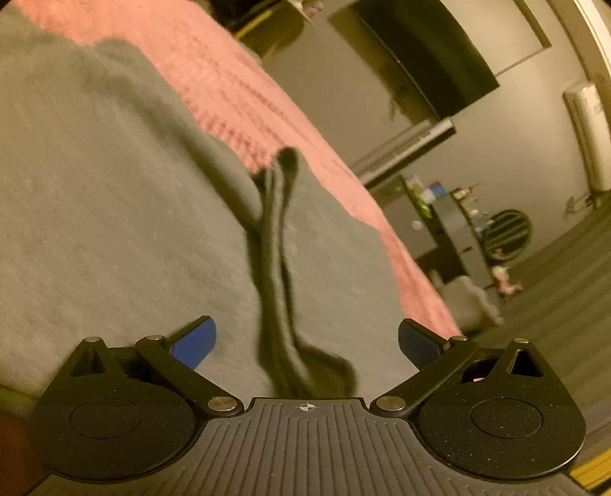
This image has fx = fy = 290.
I want to know how far point (515,243) is from point (411,71). Measure in feet. Leave out the unit.
Answer: 5.2
What's the depth to point (515,243)? Measure in feet. Leave out the unit.
Answer: 6.3
How far does the camera sit from point (406,27)? Measure in feet. Leave out the unit.
Answer: 4.5
